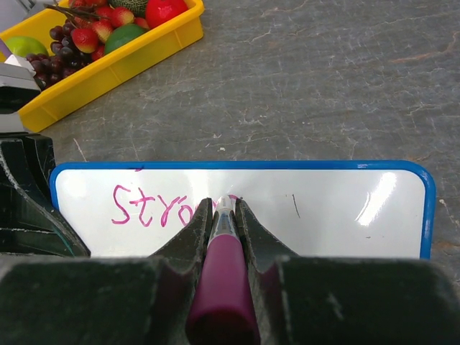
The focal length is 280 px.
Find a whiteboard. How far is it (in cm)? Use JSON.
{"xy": [333, 208], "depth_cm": 19.7}
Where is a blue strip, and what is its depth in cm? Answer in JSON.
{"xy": [411, 167], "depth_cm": 18.1}
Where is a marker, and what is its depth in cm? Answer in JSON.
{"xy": [221, 319], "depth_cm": 6.3}
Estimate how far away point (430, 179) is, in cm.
18.0
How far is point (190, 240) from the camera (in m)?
0.094
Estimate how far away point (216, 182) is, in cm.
21.3
